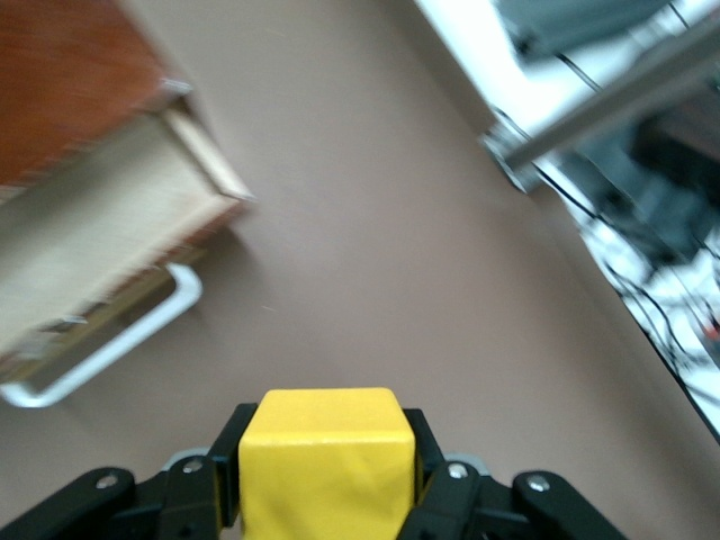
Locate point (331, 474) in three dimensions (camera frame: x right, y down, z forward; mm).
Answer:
(-9, 56, 120)

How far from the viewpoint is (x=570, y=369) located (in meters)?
0.611

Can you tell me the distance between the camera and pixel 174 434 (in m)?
0.508

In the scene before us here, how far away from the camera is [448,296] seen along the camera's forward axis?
58.4cm

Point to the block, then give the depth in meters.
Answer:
(326, 460), 0.120 meters

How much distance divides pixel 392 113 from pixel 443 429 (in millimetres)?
426

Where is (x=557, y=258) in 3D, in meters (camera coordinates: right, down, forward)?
(0.278, -0.019, 0.619)

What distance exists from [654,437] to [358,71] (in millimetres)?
670

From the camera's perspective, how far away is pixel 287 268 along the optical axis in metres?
0.546

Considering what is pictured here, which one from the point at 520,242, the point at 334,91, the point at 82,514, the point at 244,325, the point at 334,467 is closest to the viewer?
the point at 82,514

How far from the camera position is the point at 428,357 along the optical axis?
57.3cm

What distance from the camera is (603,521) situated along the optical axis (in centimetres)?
9.4

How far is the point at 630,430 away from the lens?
2.042 ft

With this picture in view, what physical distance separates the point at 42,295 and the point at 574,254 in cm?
63.7

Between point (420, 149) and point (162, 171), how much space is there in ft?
1.089

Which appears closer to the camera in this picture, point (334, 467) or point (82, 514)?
point (82, 514)

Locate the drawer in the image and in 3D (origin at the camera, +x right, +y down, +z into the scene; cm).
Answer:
[102,241], at (-23.4, -2.7, 38.8)

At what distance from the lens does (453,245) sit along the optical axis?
0.590 m

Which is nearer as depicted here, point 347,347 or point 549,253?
point 347,347
